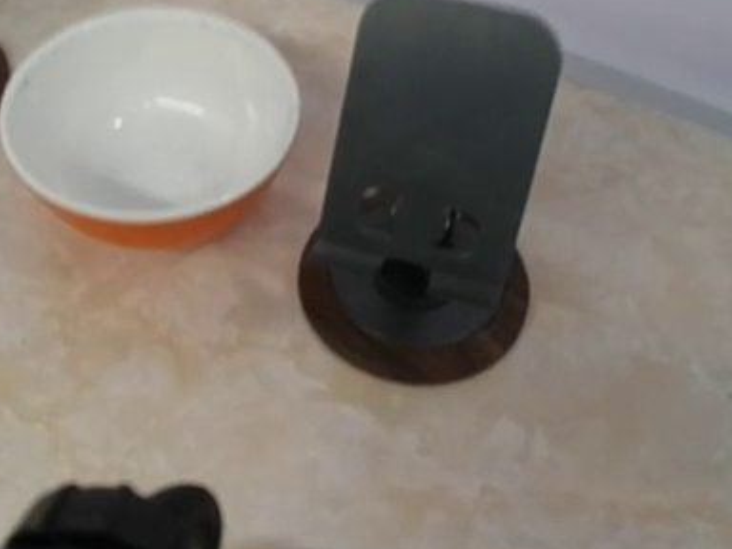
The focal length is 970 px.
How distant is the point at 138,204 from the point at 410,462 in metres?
0.154

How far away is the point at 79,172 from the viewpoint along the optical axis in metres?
0.388

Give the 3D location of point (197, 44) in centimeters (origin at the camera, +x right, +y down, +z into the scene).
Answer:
(-7.2, -9.8, 40.5)

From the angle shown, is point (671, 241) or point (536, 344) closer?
point (536, 344)

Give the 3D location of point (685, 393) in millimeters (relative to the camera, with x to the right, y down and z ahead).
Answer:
(128, 48, 380)

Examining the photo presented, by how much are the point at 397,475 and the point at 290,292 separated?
8.8cm

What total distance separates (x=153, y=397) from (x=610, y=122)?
258mm

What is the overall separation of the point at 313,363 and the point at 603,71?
0.246 metres

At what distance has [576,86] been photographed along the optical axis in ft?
1.579

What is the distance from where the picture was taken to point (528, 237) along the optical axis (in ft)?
1.375

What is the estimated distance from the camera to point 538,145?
31.5cm

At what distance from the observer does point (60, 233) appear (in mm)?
396

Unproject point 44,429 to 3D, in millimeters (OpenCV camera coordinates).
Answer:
(-117, 58, 344)

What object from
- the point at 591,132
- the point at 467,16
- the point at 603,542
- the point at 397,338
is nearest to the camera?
the point at 467,16

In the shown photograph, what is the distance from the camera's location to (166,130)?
412mm

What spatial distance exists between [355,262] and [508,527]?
0.357 feet

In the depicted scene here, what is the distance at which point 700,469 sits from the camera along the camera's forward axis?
0.360 metres

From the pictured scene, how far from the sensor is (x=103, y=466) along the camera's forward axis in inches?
13.34

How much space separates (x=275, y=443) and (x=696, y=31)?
30.0 cm

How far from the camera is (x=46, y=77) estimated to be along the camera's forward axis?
0.383 metres

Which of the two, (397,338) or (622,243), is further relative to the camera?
(622,243)

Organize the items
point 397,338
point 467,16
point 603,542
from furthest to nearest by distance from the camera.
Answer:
point 397,338 → point 603,542 → point 467,16

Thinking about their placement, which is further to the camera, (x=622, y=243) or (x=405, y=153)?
(x=622, y=243)
